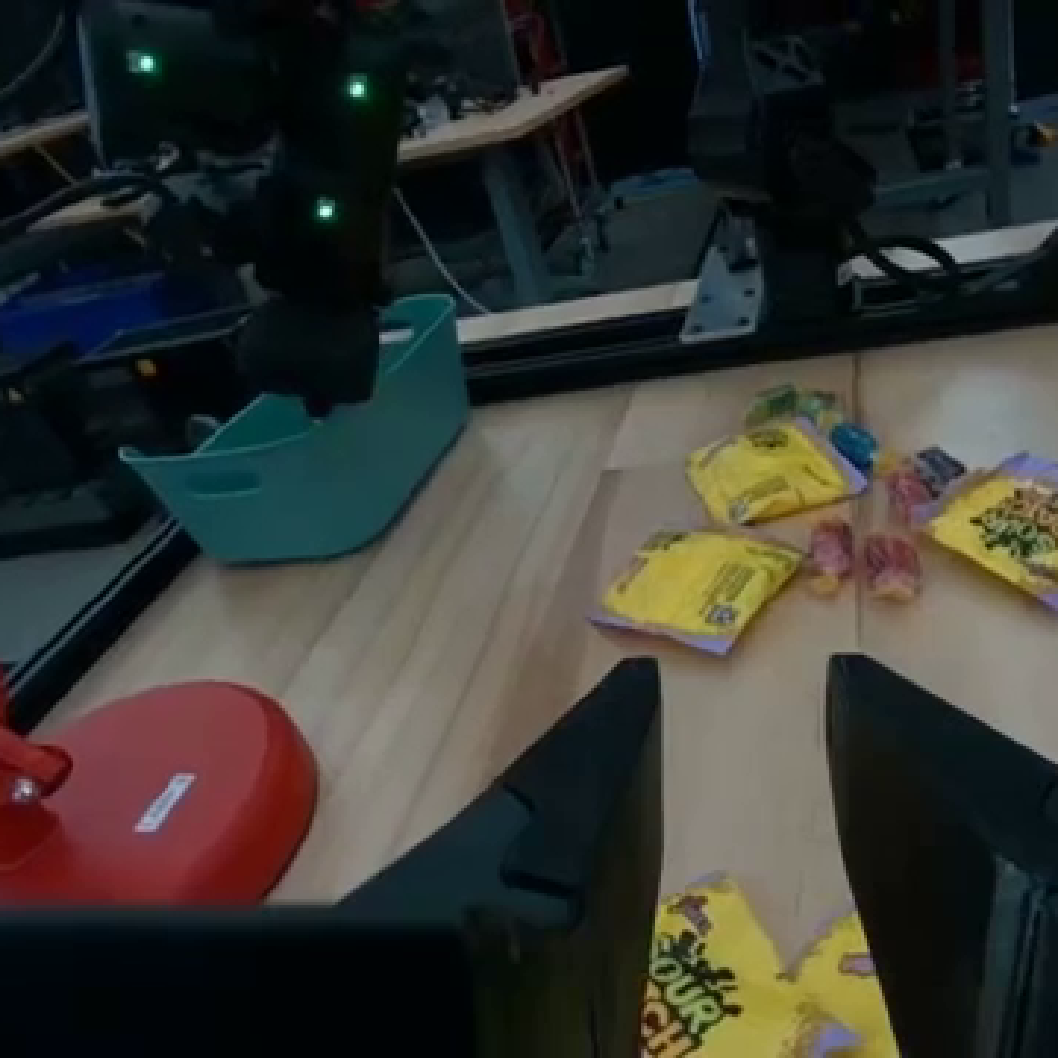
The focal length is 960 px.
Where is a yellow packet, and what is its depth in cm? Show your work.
Position in the image: (771, 471)
Edge pixels: (701, 495), (835, 451)
Span in pixels = sqrt((835 - 701)**2 + (495 - 451)**2) = 141 px
Physical span ~ 7.1 cm
Depth = focal length * physical span / span in pixels = 960 * 7.1 / 141 = 48.3 cm
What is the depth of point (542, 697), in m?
0.39
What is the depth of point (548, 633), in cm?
42.3
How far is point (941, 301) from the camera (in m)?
0.58
